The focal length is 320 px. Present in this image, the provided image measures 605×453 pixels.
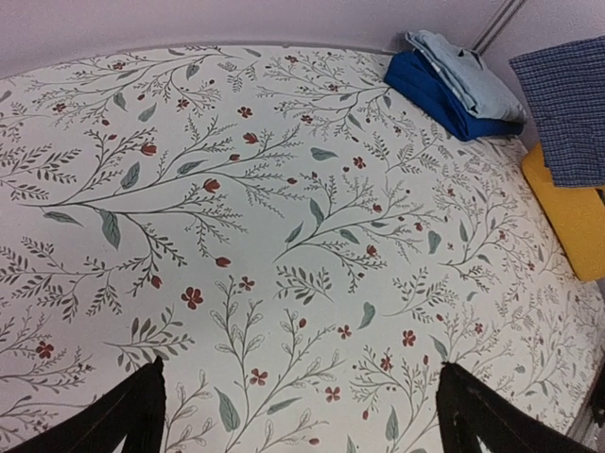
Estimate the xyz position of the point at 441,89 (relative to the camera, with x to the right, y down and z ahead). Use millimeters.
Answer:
(224, -210, 445)

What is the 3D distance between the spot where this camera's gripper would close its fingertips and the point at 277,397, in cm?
15.1

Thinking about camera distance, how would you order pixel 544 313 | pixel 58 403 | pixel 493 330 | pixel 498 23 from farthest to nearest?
pixel 498 23 → pixel 544 313 → pixel 493 330 → pixel 58 403

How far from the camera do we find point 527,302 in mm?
361

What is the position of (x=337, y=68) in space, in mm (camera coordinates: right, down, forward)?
(56, -234, 450)

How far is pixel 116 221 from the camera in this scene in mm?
241

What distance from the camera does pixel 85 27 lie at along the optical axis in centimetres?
29.0

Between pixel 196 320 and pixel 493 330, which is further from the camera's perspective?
pixel 493 330

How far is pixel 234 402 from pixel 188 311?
3.04 inches

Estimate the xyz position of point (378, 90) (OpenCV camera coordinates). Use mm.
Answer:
(121, -204, 459)

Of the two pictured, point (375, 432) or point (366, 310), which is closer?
point (375, 432)

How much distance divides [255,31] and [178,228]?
0.34 meters

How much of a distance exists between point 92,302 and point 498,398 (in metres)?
0.25

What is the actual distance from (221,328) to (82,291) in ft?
0.38

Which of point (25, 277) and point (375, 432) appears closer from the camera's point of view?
point (25, 277)

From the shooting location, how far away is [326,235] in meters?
0.30

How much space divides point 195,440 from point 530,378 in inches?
15.36

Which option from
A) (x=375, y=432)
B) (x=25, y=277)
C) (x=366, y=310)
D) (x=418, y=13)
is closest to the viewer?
(x=25, y=277)

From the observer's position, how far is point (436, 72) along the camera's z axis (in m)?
0.49

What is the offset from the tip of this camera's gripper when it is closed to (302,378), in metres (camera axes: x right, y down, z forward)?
(0.001, 0.071, 0.139)

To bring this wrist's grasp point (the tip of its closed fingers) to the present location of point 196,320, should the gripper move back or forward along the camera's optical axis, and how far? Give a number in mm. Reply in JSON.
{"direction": "forward", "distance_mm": 135}

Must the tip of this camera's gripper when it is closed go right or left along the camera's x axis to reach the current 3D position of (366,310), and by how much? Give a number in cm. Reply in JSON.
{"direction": "right", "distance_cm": 6.0}

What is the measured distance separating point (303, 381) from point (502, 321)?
26.4cm

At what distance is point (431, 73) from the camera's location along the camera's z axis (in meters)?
0.49

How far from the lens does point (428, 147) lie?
0.43 m

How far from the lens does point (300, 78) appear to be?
407 mm

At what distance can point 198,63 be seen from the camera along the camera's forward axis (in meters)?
0.36
